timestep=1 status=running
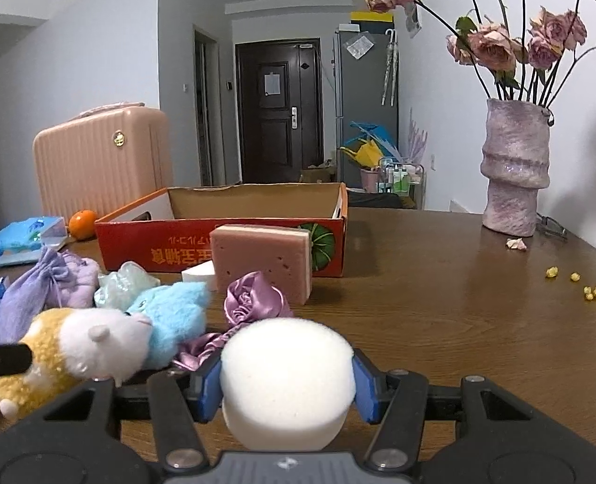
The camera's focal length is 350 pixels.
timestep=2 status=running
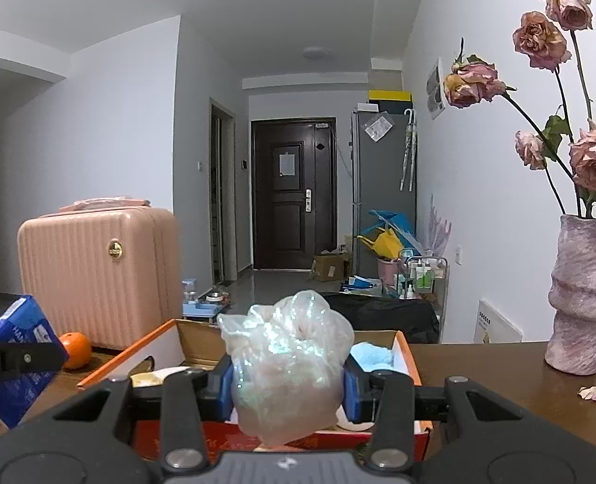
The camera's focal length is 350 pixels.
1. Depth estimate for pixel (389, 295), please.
About 2.47m
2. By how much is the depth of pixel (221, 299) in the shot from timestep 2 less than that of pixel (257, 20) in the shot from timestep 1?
1.08m
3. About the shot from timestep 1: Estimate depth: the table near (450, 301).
About 0.34m
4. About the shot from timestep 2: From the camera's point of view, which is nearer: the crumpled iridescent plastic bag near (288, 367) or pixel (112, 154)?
The crumpled iridescent plastic bag near (288, 367)
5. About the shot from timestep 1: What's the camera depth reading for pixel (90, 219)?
About 0.58m
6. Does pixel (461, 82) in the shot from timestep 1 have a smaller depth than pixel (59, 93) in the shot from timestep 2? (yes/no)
Yes
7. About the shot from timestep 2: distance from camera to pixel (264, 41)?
About 3.27m
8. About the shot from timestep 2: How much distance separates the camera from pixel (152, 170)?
About 2.70m
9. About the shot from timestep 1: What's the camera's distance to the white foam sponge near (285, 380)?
About 0.11m
